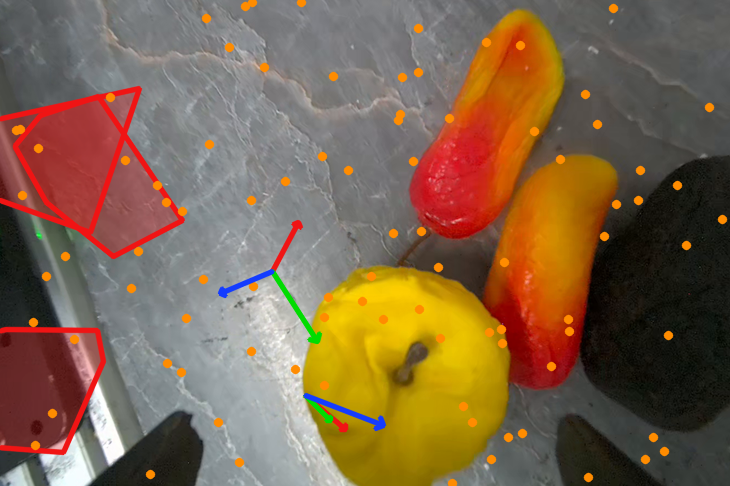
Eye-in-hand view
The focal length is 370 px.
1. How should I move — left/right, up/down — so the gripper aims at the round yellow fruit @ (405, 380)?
Right: 0.3 in, up: 0.2 in
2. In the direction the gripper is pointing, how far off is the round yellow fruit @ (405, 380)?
0.4 in
